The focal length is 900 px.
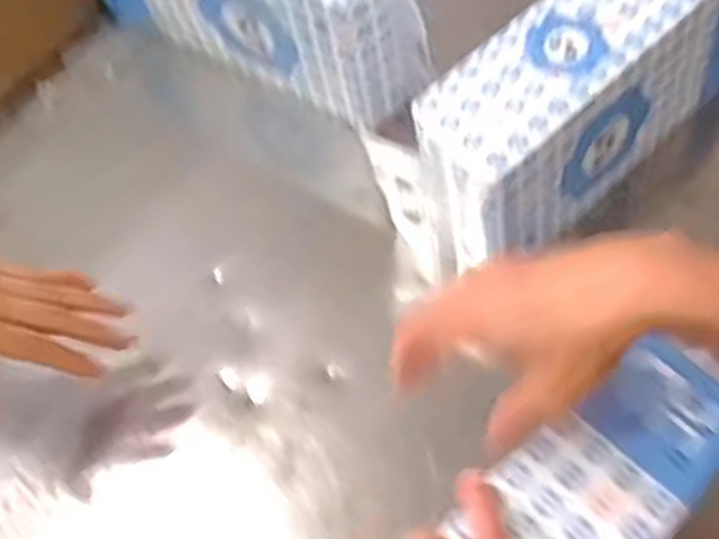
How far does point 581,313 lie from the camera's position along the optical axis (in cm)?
38.9

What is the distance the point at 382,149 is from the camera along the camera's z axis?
2.170 ft

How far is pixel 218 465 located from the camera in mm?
694

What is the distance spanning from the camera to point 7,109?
896 millimetres

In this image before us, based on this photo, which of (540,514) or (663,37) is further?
(663,37)

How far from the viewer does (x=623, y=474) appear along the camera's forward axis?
0.489 meters

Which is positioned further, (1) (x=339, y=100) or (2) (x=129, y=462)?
(1) (x=339, y=100)

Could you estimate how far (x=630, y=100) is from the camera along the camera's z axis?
680 mm

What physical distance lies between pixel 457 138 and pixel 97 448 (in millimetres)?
364

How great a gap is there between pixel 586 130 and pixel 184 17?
1.368 feet

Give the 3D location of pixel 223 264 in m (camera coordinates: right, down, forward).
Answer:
(-0.143, -0.005, 1.000)

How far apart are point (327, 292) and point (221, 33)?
314 millimetres

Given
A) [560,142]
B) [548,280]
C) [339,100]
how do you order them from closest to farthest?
[548,280], [560,142], [339,100]

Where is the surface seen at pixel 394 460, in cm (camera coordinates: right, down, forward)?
(2.9, 15.0, 70.7)

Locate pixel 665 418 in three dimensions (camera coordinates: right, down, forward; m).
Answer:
(0.176, 0.086, 0.500)

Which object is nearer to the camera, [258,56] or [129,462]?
[129,462]

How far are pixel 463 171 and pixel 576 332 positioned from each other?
0.248 m

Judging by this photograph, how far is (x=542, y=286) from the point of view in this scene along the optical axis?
39.9cm

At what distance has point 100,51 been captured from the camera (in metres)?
0.919

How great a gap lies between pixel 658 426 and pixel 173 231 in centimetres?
61.5

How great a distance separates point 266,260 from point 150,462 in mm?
351

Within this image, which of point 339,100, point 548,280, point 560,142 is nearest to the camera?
point 548,280

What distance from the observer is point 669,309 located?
1.224 ft
